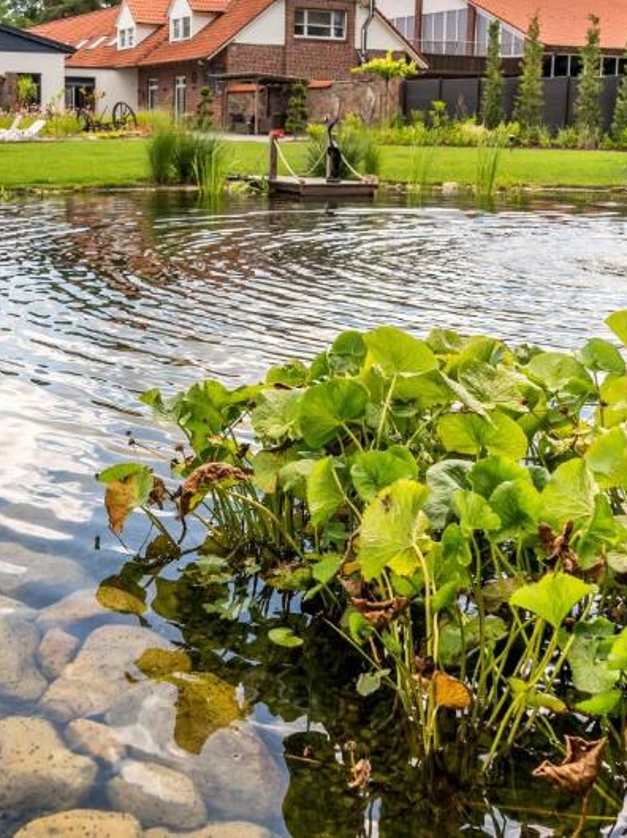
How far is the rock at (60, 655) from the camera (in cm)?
269.1
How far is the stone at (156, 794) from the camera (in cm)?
214.6
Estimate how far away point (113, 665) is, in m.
2.590
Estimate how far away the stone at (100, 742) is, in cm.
232.6
